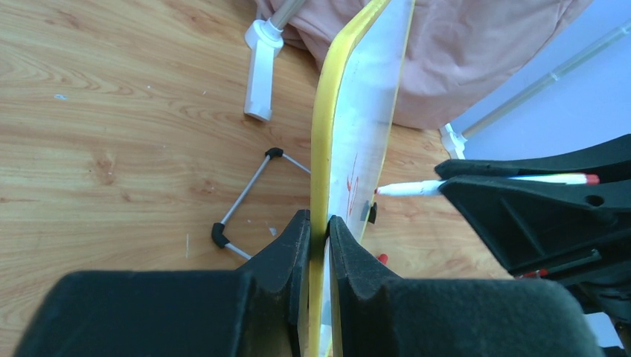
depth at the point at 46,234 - 22.9 cm
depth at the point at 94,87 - 30.9 cm
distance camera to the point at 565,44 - 62.9 cm
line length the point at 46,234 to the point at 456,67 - 55.2 cm
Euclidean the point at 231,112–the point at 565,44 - 66.5 cm
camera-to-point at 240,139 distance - 39.1 cm
